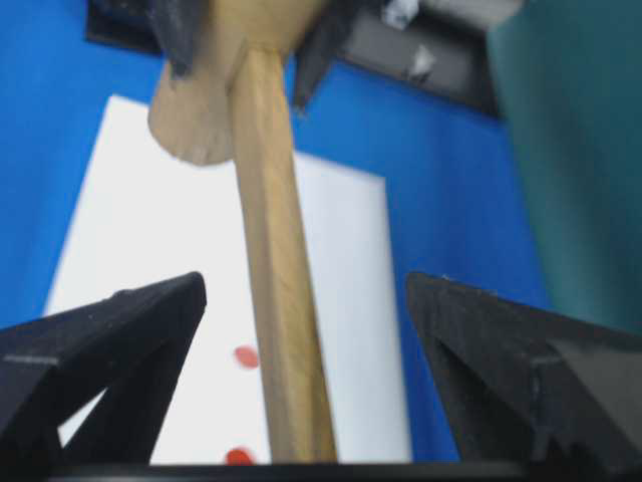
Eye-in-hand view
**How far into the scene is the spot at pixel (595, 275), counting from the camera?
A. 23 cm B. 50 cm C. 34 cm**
B

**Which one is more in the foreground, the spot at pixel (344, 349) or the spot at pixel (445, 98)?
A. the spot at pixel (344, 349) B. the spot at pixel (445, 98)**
A

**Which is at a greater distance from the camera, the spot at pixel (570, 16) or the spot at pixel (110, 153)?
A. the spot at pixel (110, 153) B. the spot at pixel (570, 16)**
B

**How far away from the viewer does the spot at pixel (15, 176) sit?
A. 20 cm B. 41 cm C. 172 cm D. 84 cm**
B

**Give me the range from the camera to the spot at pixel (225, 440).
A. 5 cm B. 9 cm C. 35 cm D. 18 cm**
C

